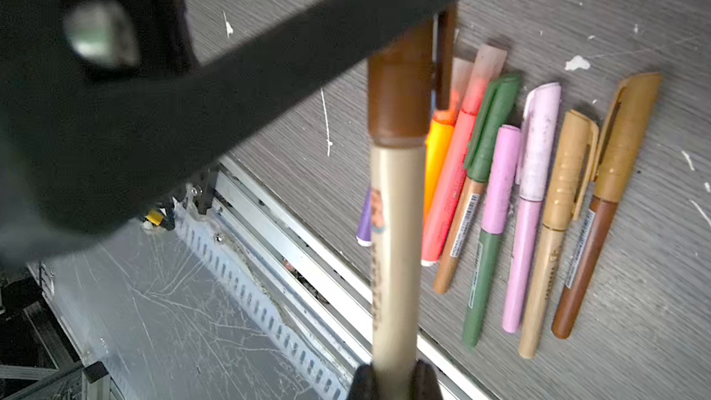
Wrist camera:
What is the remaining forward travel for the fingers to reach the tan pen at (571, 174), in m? about 0.106 meters
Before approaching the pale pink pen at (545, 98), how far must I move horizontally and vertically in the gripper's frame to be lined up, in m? 0.072 meters right, 0.032 meters up
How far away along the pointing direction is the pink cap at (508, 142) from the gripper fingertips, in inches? about 4.8 inches
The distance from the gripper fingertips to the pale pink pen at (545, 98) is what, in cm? about 14.6 centimeters
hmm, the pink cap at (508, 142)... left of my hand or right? right
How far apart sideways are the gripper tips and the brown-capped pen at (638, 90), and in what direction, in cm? 10.5 centimeters right
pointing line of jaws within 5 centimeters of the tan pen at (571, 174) no
